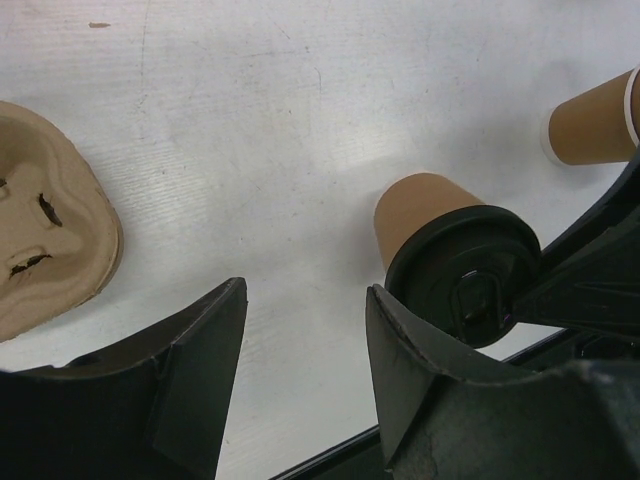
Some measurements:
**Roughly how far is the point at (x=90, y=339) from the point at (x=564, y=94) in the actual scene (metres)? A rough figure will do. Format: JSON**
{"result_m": 0.50}

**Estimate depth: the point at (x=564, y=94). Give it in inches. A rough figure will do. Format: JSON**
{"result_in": 16}

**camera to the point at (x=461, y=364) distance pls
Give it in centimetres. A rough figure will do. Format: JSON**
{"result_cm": 7}

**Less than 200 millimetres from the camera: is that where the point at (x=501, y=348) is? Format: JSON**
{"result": false}

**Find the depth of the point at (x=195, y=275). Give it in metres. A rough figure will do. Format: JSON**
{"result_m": 0.28}

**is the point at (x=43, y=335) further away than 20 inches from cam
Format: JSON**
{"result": false}

